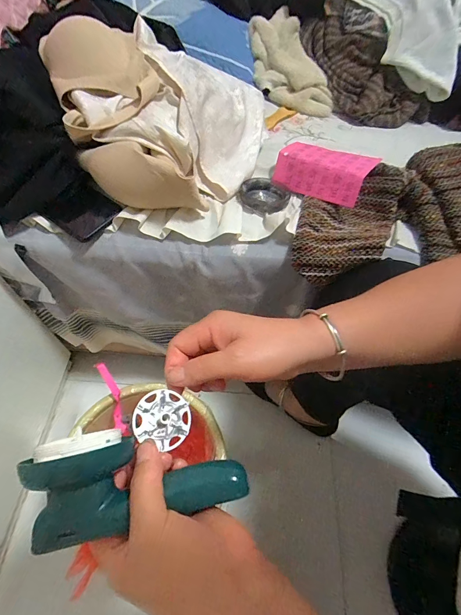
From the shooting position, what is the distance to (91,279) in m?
0.496

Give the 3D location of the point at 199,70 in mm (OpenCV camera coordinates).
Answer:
(-48, -367, 489)

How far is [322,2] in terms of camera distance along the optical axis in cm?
78.9

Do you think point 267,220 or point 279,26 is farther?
point 279,26

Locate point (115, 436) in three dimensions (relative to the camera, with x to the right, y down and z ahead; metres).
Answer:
(-0.081, 0.090, 0.243)

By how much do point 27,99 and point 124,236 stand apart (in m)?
0.235

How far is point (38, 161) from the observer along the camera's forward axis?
1.495 feet

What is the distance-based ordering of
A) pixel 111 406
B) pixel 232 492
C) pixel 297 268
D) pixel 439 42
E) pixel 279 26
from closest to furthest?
pixel 232 492 < pixel 297 268 < pixel 111 406 < pixel 439 42 < pixel 279 26

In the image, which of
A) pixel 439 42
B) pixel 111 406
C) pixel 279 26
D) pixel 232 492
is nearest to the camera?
pixel 232 492

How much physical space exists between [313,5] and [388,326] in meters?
0.958

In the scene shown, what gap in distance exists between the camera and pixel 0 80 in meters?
0.434

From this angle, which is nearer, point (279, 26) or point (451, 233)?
point (451, 233)

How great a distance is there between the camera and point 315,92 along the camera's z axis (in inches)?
26.65

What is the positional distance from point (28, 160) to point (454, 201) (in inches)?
24.02

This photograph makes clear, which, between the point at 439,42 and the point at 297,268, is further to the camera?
the point at 439,42

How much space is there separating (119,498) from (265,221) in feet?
1.218

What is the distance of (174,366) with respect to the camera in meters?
0.284

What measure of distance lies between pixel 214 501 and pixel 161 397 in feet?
0.272

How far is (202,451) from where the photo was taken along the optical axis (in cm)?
48.9

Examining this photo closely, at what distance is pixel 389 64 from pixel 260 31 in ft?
0.967

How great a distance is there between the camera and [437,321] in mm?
313

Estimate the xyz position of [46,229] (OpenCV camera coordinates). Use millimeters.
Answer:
(-253, -109, 455)

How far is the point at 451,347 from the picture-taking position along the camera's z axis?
12.74 inches
